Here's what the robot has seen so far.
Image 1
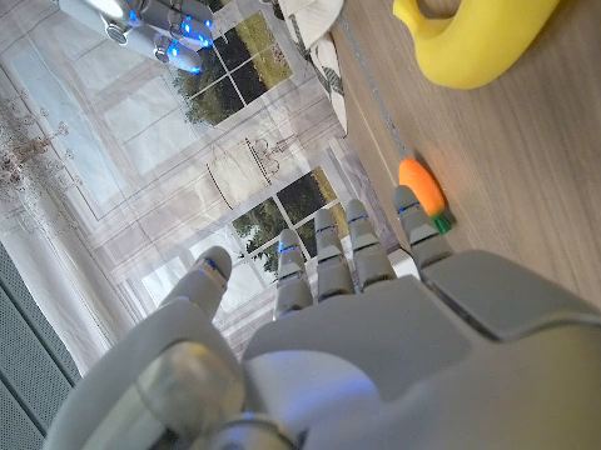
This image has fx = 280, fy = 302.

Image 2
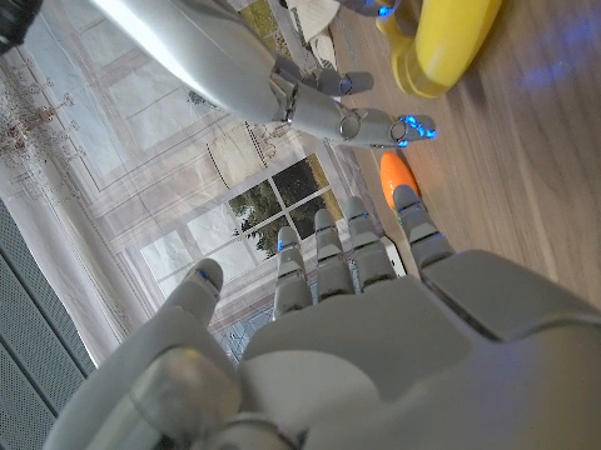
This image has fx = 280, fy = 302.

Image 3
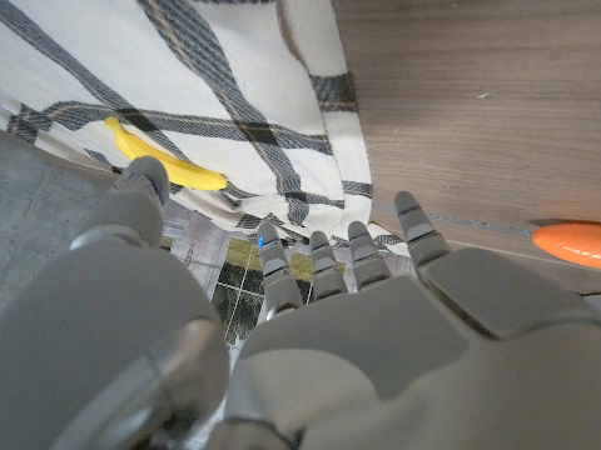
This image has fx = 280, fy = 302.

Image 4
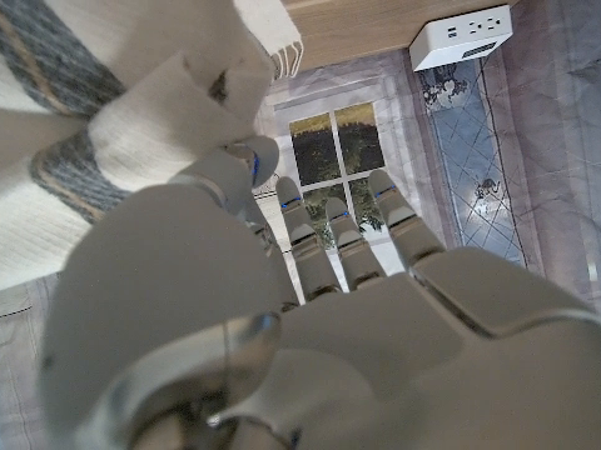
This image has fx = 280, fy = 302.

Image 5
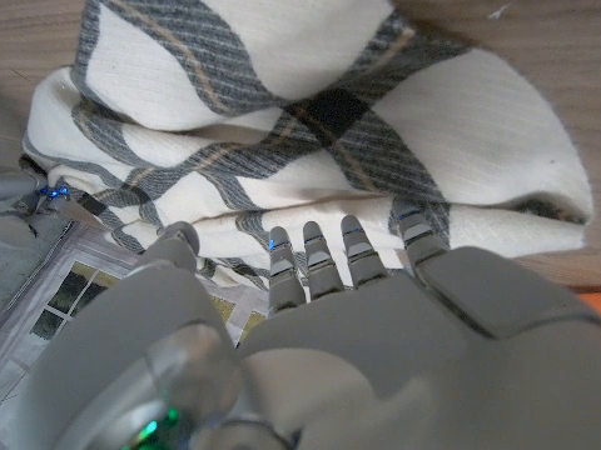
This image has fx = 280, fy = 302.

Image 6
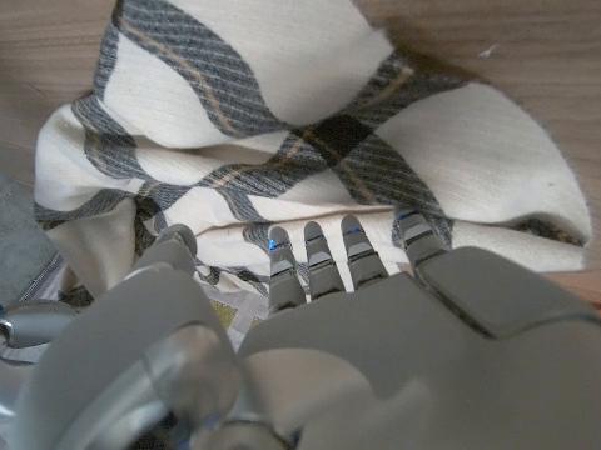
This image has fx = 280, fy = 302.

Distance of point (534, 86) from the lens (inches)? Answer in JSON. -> {"estimate_in": 4.8}
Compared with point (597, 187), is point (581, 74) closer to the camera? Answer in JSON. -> {"estimate": true}
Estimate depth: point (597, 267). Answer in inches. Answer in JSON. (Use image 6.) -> {"estimate_in": 7.3}
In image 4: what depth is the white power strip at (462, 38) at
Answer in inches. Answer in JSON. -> {"estimate_in": 18.9}
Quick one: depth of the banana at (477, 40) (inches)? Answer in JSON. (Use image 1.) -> {"estimate_in": 5.3}
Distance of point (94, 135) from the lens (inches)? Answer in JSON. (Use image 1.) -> {"estimate_in": 24.7}
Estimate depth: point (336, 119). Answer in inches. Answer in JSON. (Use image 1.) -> {"estimate_in": 25.2}
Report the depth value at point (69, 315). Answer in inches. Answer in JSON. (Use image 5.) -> {"estimate_in": 27.3}
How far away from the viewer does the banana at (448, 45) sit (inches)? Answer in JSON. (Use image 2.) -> {"estimate_in": 6.0}
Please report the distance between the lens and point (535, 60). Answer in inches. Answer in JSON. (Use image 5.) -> {"estimate_in": 4.6}
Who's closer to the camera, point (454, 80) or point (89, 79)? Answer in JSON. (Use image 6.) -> {"estimate": "point (454, 80)"}
